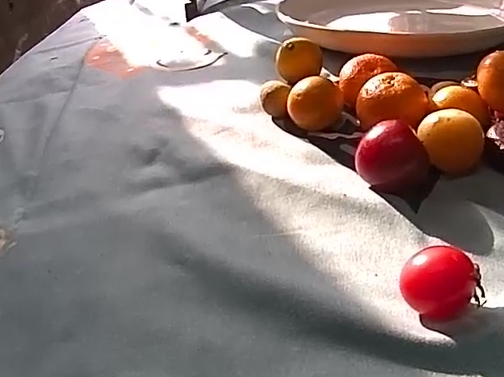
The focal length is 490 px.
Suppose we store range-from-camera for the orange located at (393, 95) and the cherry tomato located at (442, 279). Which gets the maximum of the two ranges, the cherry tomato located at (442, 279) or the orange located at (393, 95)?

the orange

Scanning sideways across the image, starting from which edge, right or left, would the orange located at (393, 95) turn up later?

left

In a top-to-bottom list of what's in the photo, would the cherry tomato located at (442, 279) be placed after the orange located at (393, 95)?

yes

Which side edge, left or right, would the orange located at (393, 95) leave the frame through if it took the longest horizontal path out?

left

